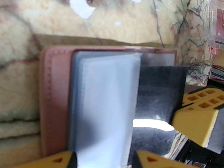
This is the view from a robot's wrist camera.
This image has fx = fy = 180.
Query: Please give the three-axis offset from the jaws to the dark credit card at pixel <157, 94>.
Result: right by 4.6 cm, up by 0.9 cm, forward by 4.3 cm
